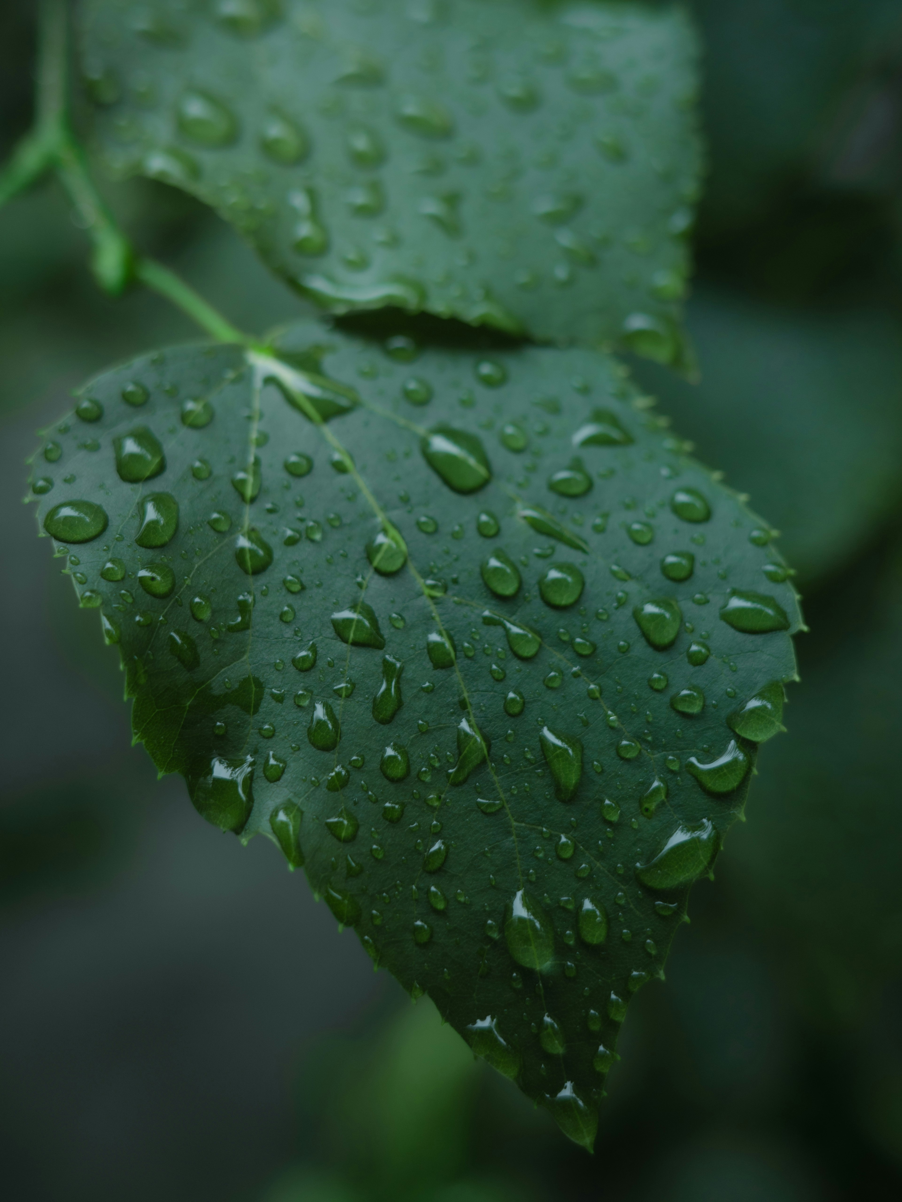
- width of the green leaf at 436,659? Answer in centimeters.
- About 5 cm.
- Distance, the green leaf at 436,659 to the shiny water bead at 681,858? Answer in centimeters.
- About 2 cm.
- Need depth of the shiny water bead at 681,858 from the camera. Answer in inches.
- About 3 in.
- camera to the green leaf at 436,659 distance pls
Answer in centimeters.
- About 7 cm.
